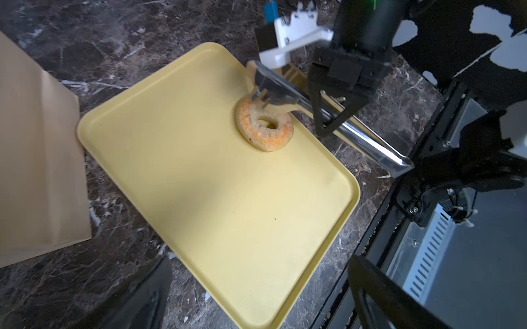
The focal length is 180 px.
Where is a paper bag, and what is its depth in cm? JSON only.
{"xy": [44, 213], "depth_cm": 19.5}
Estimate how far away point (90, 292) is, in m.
0.226
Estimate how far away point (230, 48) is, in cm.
37.5
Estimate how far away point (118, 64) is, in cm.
31.9
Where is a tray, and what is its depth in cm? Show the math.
Position in the image: (249, 211)
Edge pixels: (146, 78), (313, 271)
Apparent size = √((313 - 146)² + (271 - 78)²) = 255 px
Real size ≈ 39.0 cm
Depth = focal length · real size / apparent size = 180 · 39.0 / 255 = 27.5 cm
